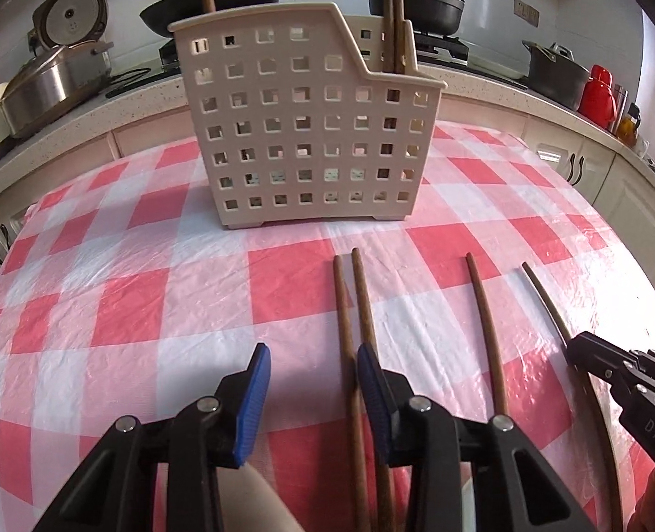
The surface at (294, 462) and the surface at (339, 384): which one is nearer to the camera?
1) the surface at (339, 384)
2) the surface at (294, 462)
2
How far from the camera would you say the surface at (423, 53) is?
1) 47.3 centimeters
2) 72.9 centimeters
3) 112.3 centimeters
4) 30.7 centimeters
1
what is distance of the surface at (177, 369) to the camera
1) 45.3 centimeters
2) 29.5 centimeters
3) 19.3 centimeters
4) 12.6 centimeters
4
